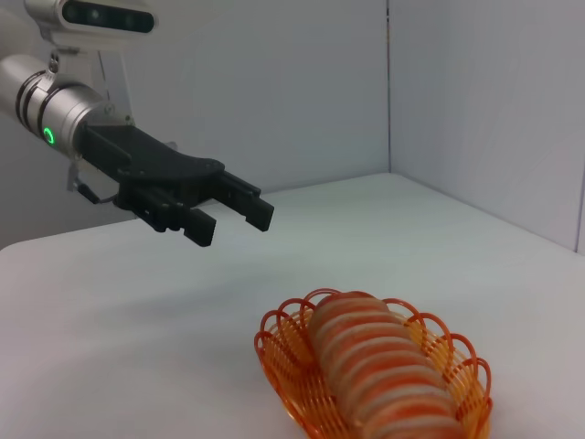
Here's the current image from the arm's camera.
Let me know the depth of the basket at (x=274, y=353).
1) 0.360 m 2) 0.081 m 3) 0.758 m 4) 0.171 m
1) 0.360 m
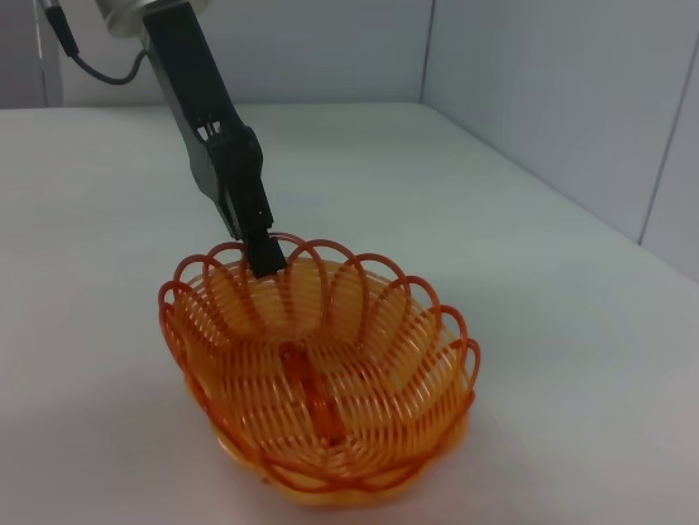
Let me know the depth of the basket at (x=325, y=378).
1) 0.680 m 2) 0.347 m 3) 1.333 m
2) 0.347 m
